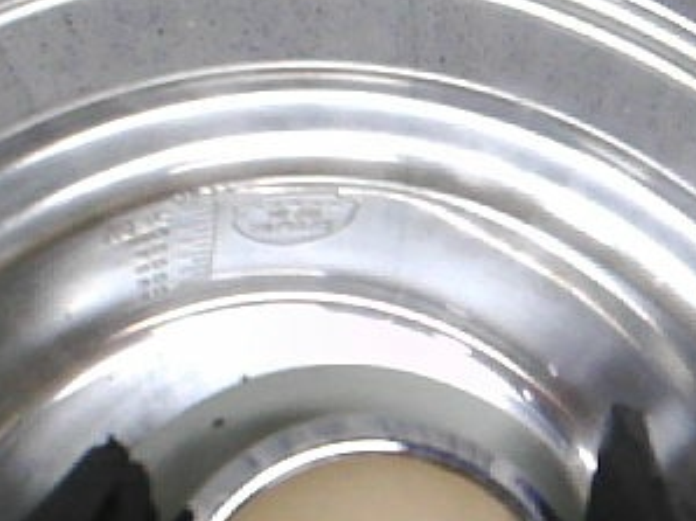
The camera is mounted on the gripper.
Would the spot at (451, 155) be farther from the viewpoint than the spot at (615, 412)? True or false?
true
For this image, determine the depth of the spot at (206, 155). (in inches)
About 7 inches from the camera.
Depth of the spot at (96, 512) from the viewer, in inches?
About 4 inches.
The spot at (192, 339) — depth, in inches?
I'd say 7 inches.
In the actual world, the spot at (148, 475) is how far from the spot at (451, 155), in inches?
About 3 inches apart.
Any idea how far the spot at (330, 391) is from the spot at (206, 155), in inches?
I get 2 inches.
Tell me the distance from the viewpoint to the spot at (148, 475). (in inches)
Estimated at 5 inches.
